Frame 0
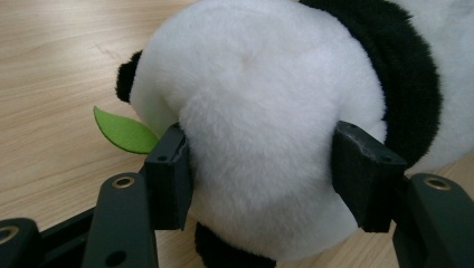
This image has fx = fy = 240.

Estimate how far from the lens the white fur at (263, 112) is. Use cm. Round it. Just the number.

9

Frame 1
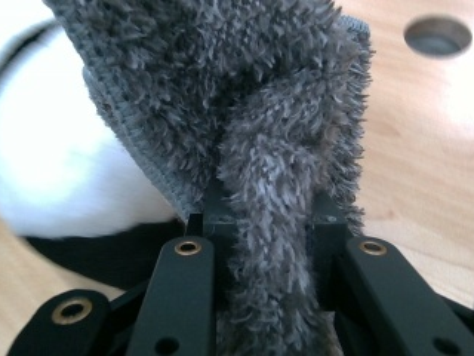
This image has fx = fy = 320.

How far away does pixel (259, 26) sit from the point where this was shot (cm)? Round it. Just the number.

8

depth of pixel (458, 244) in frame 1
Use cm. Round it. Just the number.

19

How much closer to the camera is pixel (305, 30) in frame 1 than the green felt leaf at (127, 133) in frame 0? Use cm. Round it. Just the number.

9

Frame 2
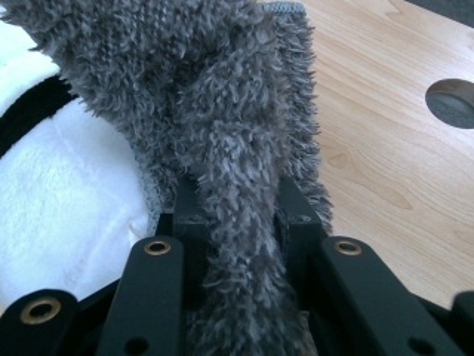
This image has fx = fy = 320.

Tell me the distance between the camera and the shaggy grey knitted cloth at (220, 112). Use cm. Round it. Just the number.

9

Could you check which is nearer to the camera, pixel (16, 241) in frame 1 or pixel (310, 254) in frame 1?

pixel (310, 254) in frame 1

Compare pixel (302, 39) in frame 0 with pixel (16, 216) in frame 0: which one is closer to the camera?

pixel (302, 39) in frame 0

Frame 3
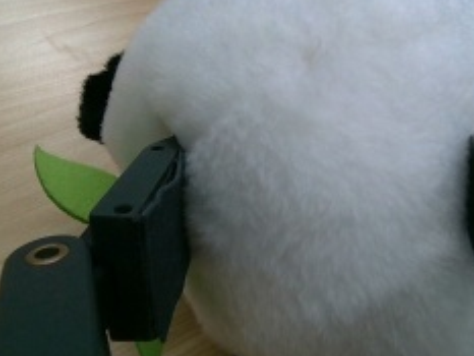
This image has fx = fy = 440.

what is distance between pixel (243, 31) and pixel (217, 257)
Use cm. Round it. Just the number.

6

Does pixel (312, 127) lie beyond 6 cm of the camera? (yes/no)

yes

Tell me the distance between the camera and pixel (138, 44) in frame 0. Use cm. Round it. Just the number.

24

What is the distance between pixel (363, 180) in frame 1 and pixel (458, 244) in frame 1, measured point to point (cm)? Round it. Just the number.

6

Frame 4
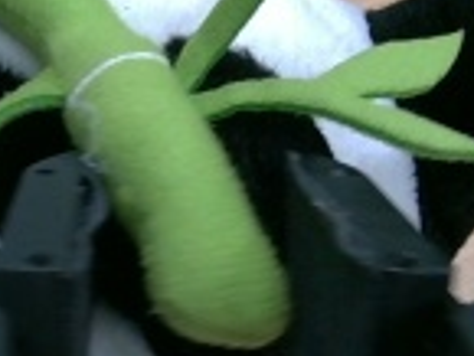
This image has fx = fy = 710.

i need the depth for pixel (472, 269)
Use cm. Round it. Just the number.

24

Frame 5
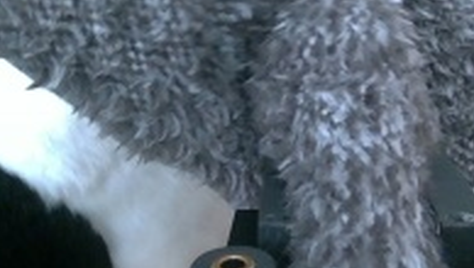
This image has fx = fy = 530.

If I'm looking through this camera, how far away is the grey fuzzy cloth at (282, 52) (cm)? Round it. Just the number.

9

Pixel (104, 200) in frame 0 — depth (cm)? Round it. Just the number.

6

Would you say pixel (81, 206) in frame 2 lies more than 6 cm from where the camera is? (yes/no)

yes

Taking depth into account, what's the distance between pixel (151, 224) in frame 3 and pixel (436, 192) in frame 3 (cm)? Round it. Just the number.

6

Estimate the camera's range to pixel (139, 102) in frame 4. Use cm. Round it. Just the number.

11

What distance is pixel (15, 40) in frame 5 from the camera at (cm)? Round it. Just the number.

10

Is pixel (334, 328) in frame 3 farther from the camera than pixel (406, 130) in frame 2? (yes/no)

no

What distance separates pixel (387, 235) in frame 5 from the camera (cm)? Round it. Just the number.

7

